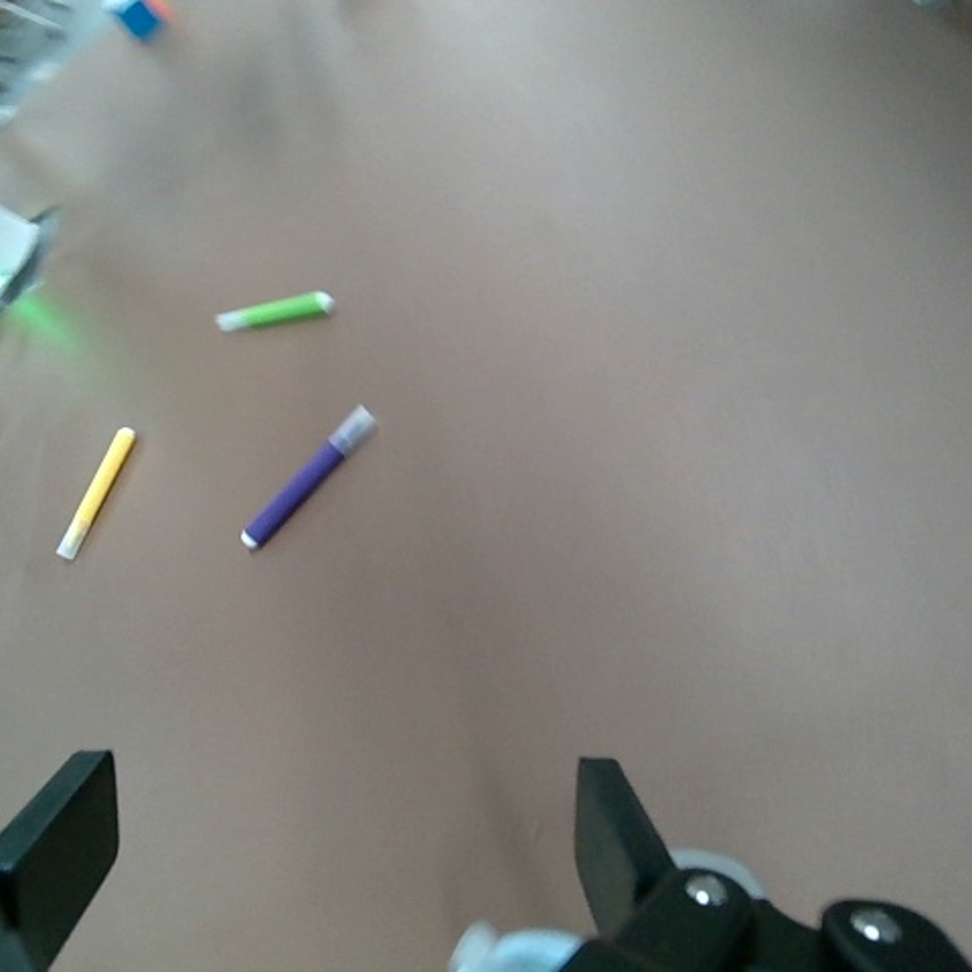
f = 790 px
- What's the spacing between the jaw tips and the marker at <357, 426>?
A: 75 cm
B: 42 cm
- B: 42 cm
